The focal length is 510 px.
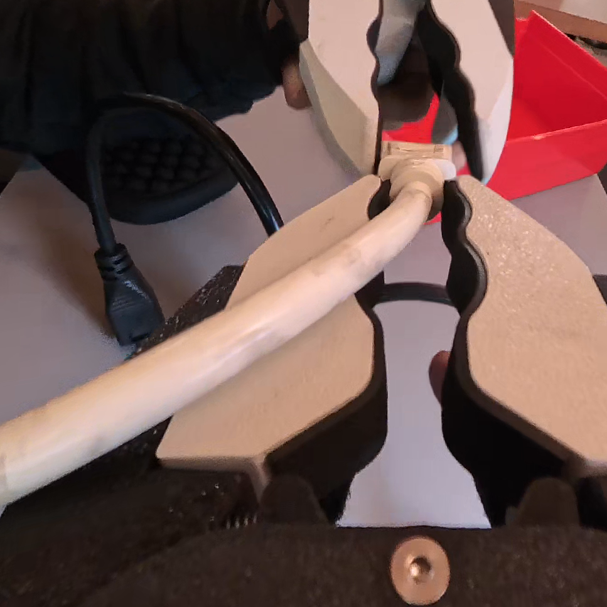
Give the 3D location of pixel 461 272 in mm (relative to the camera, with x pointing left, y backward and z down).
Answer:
(-32, -98, -6)

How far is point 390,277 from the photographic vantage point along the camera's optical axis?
16.32 inches

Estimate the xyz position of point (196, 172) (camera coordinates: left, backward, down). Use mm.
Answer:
(83, -433, -111)

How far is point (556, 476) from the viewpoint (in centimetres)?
6.3

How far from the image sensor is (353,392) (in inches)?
2.95

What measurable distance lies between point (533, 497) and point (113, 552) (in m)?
0.047

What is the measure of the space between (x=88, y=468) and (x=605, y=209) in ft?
1.854

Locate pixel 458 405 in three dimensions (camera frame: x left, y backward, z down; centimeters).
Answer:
(-2.4, -7.6, 1.5)

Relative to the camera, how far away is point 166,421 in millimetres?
78

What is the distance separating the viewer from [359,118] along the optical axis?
15.9cm

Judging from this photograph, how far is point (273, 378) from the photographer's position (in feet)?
0.262

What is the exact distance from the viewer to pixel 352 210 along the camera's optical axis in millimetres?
111

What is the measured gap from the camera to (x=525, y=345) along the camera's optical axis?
0.247 ft

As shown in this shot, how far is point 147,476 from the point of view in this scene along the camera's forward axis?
72mm
